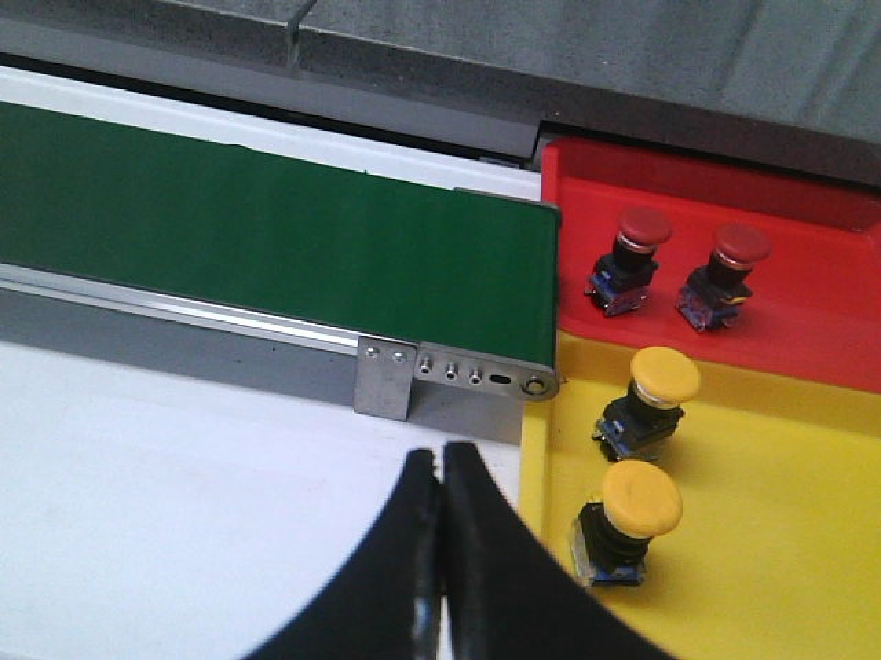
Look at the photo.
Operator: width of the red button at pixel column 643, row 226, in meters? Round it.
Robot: 0.03 m
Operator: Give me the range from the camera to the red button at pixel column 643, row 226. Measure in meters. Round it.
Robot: 0.46 m
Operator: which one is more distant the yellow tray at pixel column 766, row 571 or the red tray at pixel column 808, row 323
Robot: the red tray
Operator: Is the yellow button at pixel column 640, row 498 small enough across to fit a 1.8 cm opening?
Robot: nope
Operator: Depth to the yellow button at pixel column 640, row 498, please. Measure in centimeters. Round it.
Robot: 31 cm
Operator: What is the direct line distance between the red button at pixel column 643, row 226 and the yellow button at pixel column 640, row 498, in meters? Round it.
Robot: 0.21 m
